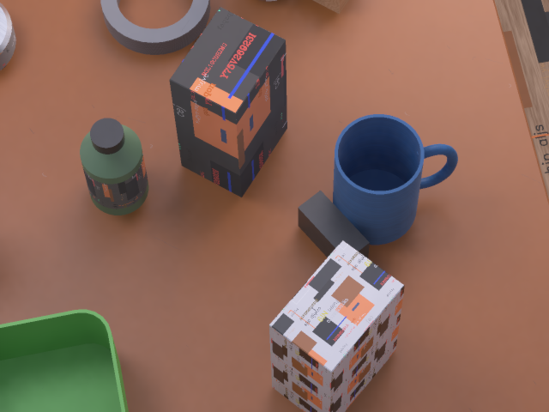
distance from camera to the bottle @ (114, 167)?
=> 1.57 m.
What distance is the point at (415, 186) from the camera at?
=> 1.55 m.
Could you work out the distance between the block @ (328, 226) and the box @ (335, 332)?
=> 0.19 m.
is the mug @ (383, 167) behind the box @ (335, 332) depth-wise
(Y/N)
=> Y.
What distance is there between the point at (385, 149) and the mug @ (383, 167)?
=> 0.04 m.
